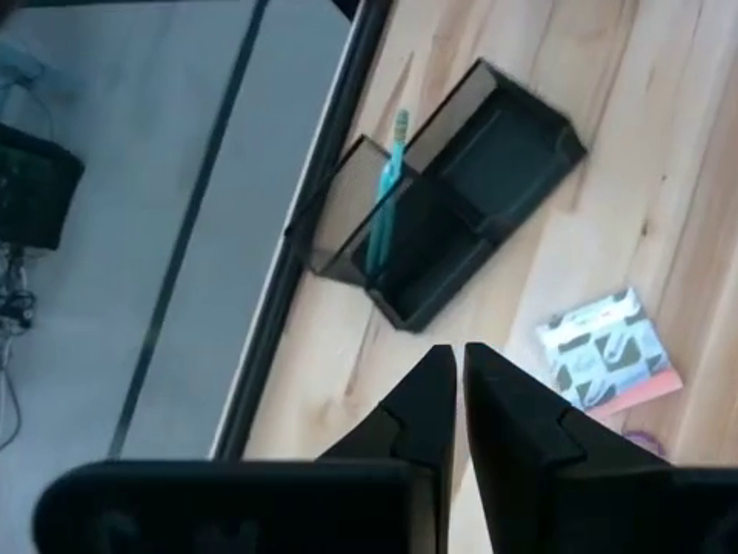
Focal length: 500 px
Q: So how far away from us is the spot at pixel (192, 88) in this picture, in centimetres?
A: Its depth is about 225.8 centimetres.
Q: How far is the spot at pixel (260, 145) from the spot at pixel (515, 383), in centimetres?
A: 198.3 centimetres or so.
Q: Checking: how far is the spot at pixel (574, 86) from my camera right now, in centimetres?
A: The depth is 39.3 centimetres.
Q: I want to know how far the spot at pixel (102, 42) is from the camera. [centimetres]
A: I'd estimate 274.7 centimetres.
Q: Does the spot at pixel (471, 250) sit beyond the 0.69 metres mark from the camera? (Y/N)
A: N
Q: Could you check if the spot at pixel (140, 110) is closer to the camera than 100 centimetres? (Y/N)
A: N
